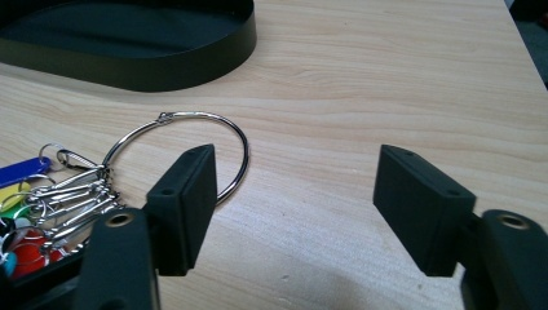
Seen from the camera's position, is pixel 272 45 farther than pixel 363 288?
Yes

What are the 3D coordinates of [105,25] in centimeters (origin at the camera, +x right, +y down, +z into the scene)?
(-18.4, -14.2, 30.5)

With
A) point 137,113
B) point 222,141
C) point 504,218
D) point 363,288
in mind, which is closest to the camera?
point 504,218

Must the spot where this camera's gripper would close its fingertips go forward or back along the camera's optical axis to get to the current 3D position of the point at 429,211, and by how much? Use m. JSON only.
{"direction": "back", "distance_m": 0.039}

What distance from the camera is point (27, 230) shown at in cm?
13.4

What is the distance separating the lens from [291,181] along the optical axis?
0.161 m

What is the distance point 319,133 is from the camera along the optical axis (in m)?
0.185

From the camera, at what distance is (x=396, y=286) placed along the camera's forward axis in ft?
0.401

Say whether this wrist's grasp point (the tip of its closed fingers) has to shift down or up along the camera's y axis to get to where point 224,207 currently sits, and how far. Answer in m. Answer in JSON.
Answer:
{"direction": "down", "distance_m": 0.022}

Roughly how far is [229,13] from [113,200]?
238 millimetres

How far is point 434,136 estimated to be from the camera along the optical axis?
18.0cm

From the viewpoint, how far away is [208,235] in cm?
14.1

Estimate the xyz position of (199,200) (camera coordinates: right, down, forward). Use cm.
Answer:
(-2.2, 1.4, 8.2)

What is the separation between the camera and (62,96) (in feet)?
0.734

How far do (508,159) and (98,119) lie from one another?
0.889 feet

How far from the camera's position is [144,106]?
21.1 centimetres

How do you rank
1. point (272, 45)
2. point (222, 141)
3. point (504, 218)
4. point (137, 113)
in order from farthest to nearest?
point (272, 45)
point (137, 113)
point (222, 141)
point (504, 218)

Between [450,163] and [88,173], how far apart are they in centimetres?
21.0

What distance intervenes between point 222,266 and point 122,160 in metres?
0.097

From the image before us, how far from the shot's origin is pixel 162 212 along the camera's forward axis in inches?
2.70

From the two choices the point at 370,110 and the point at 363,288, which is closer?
the point at 363,288

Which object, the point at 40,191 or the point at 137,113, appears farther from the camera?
the point at 137,113

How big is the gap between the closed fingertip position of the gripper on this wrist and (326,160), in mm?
62

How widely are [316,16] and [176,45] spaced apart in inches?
5.85

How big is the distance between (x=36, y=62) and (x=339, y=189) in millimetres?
271

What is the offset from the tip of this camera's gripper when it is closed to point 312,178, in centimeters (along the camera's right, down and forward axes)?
(1.3, 0.7, 4.9)

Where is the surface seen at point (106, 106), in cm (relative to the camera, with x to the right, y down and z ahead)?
(-12.7, -3.7, 21.2)
